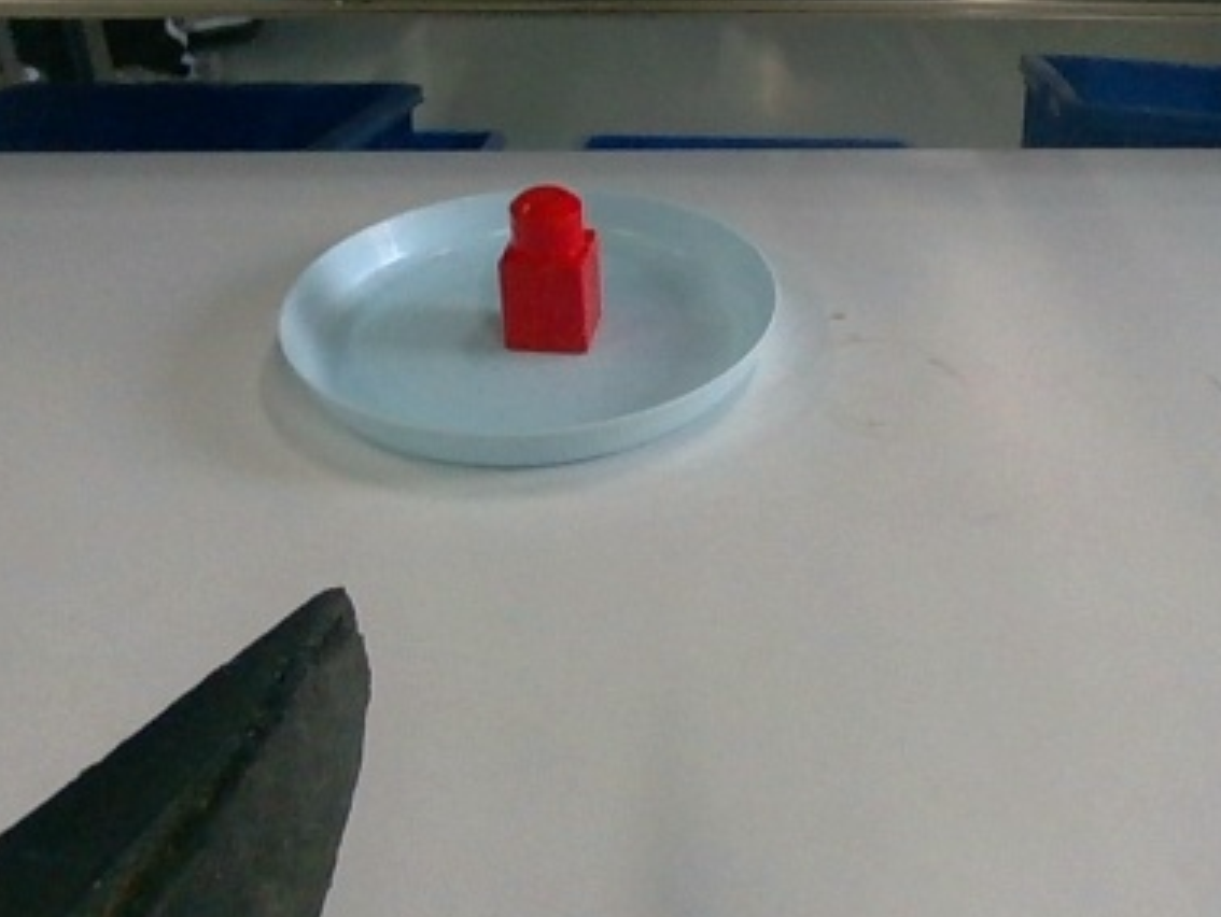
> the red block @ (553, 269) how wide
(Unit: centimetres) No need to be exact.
~4 centimetres.
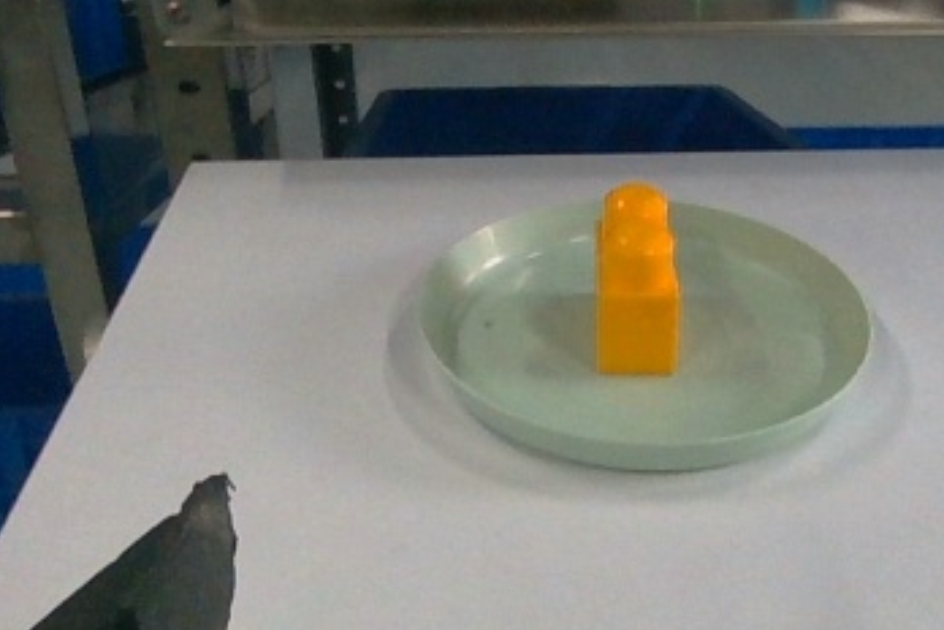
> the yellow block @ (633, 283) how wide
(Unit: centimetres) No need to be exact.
~3 centimetres.
